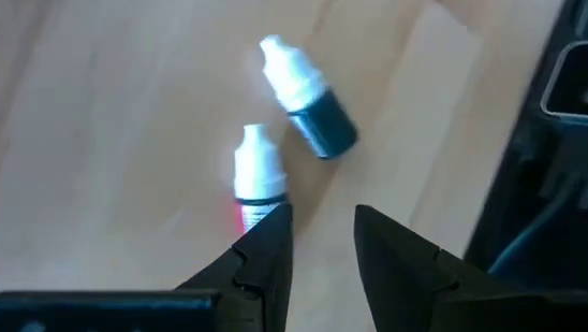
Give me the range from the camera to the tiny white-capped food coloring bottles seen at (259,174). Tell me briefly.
The depth of the tiny white-capped food coloring bottles seen at (259,174) is 4.7 inches.
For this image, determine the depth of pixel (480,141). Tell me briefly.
The estimated depth of pixel (480,141) from the camera is 7.4 inches.
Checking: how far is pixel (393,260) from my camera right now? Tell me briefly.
The z-distance from the camera to pixel (393,260) is 3.0 inches.
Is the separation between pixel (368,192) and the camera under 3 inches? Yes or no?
no
